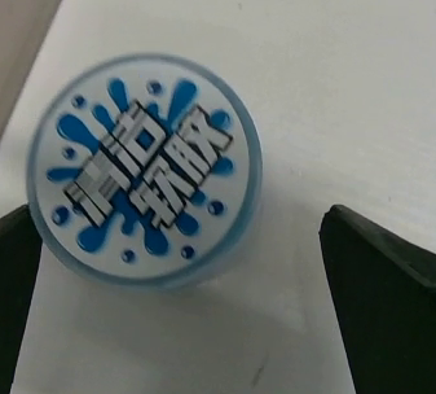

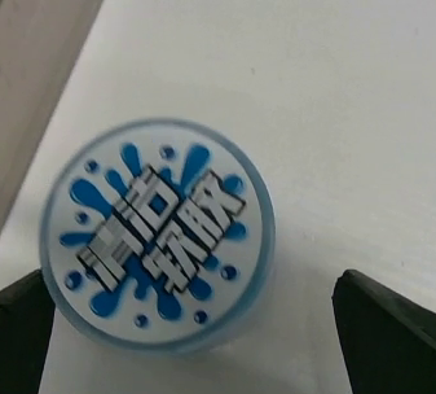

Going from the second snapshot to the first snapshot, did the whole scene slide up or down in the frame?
up
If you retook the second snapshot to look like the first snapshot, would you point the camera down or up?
down
